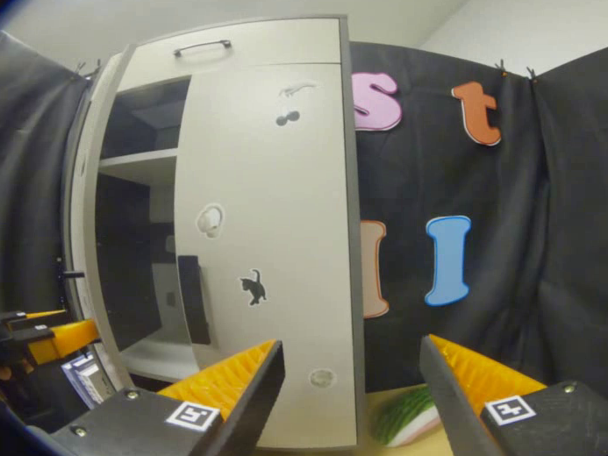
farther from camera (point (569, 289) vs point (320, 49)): Point (569, 289).
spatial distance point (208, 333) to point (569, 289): 986 mm.
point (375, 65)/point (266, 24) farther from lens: Point (375, 65).
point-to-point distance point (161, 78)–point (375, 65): 685 mm.
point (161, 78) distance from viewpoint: 414 mm.
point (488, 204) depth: 731 mm.
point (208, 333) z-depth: 394 mm.
